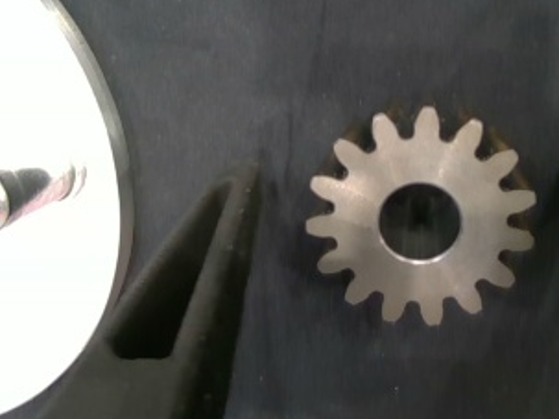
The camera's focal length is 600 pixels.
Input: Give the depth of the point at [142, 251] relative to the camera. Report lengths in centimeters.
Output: about 14.8 centimetres
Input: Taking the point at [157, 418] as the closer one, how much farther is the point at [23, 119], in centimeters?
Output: about 6.5 centimetres
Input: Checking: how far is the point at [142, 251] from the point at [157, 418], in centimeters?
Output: about 8.0 centimetres
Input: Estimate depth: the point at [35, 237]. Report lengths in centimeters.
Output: about 14.6 centimetres
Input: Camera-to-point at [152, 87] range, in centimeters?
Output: about 13.5 centimetres
